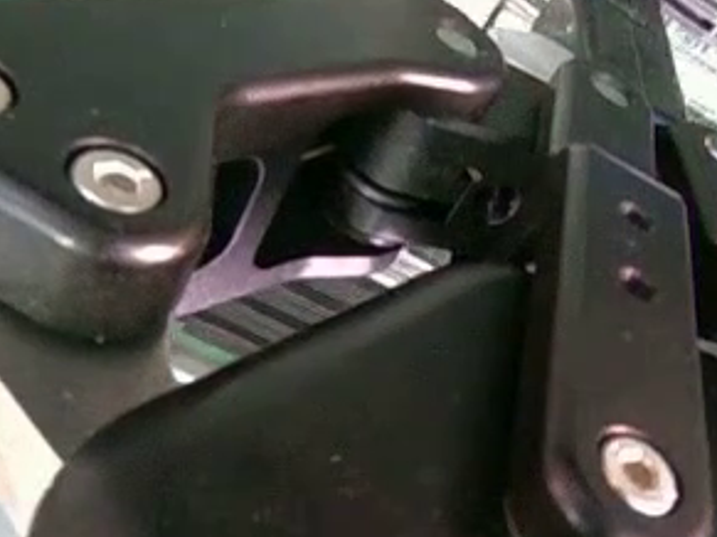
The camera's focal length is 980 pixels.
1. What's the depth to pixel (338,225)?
13.4 cm
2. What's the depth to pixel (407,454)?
7.7 cm
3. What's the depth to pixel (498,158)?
12.5 cm
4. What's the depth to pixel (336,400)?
7.9 cm
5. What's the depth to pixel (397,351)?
8.6 cm
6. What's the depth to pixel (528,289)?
9.9 cm
